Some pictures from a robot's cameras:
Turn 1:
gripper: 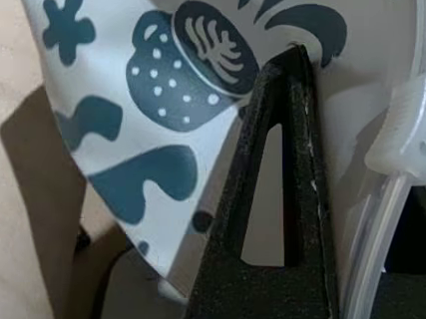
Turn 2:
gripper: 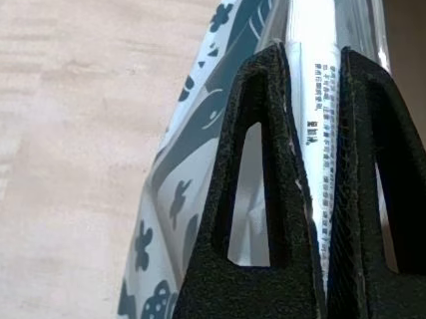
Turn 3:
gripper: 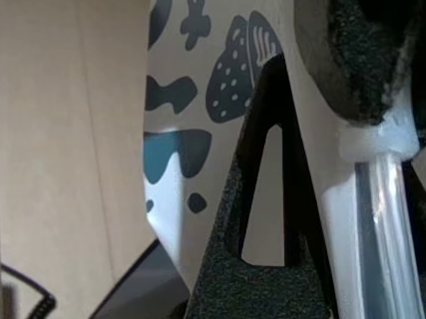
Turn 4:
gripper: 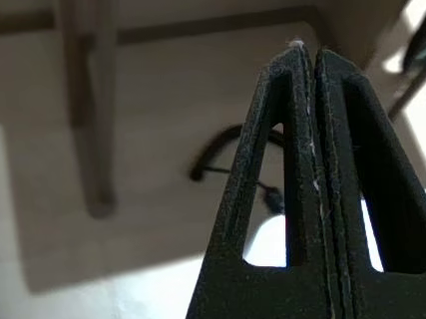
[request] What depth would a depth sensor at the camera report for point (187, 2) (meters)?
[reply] 1.117
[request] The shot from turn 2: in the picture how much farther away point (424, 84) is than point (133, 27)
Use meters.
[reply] 0.972
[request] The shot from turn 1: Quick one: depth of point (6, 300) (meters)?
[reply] 0.178
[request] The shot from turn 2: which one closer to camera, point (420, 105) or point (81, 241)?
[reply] point (81, 241)
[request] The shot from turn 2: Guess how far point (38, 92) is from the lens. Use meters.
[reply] 0.309
